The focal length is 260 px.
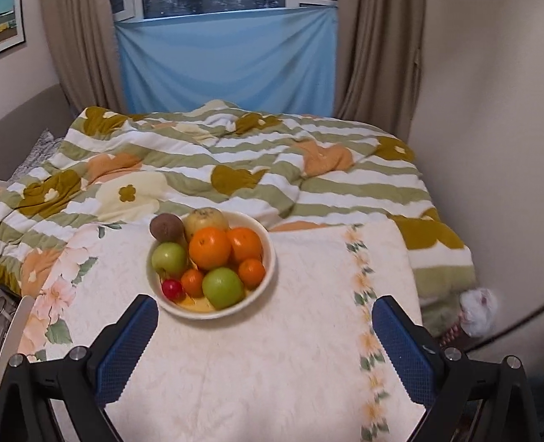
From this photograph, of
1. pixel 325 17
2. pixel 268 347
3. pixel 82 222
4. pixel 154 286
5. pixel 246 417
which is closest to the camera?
pixel 246 417

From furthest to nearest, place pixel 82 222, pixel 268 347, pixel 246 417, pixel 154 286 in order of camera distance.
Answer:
pixel 82 222 > pixel 154 286 > pixel 268 347 > pixel 246 417

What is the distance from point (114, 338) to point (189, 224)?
315 mm

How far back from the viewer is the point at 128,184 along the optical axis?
0.781 meters

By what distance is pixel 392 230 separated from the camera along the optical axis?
43.3 centimetres

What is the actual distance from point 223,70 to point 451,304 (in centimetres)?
155.5

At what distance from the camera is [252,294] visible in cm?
32.4

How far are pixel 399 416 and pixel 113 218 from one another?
88.5 cm

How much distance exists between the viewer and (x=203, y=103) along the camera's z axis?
1448 millimetres

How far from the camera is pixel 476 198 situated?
27.39 inches

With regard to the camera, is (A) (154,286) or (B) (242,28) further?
(B) (242,28)

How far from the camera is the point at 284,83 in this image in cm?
136.6

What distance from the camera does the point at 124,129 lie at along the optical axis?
917 mm

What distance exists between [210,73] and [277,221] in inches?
44.58

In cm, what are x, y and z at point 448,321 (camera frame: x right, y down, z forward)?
(52.2, 29.1, 58.2)

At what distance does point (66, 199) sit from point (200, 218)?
33.55 inches

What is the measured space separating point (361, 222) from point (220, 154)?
0.619m

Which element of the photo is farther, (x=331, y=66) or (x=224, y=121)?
(x=331, y=66)

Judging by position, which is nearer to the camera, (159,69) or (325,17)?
(325,17)

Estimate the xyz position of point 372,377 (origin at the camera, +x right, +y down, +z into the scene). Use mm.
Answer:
(131, 200, 267)

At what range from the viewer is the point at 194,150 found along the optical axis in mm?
935

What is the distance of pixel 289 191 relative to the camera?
0.777 meters

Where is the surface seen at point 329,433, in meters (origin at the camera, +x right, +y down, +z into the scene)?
(0.070, 0.248, 0.219)
